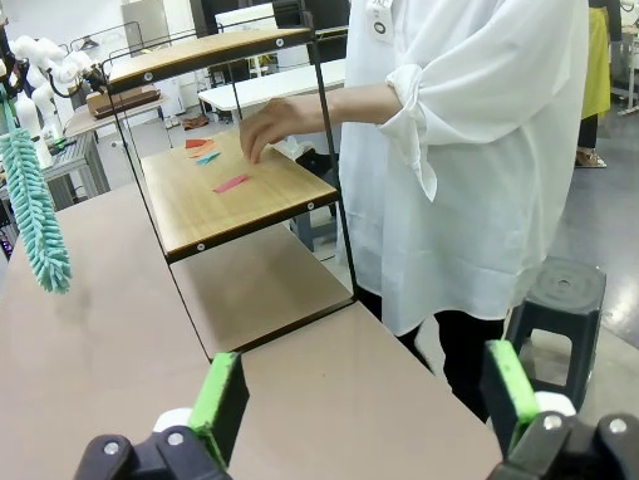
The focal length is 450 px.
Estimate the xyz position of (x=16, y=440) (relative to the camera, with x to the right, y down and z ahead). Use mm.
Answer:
(-386, 254, 441)

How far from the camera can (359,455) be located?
38.9 centimetres

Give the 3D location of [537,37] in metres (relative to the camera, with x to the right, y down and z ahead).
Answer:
(0.218, -0.204, 0.384)

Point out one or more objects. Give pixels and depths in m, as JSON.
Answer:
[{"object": "black stool", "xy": [559, 292], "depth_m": 1.156}, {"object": "shelf", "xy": [214, 185], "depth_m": 0.589}, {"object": "white coat", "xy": [470, 103], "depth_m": 0.433}]

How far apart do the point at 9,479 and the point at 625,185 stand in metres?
2.950

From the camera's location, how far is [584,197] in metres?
2.247

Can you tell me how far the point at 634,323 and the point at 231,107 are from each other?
1830 millimetres

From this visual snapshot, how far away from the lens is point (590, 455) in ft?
0.265

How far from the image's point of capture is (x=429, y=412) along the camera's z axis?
415 mm

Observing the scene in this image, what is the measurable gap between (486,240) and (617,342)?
1191mm

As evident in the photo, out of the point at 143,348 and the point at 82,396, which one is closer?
the point at 82,396

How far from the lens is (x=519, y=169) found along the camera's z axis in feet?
1.682

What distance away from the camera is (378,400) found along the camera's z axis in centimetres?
44.3

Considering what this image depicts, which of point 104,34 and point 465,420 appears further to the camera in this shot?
point 104,34

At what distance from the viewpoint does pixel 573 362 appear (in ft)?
3.645

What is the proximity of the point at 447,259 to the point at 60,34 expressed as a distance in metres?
6.155

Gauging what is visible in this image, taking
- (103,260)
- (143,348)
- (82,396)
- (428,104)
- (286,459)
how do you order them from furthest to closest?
(103,260) → (143,348) → (82,396) → (428,104) → (286,459)

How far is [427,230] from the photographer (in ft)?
1.970
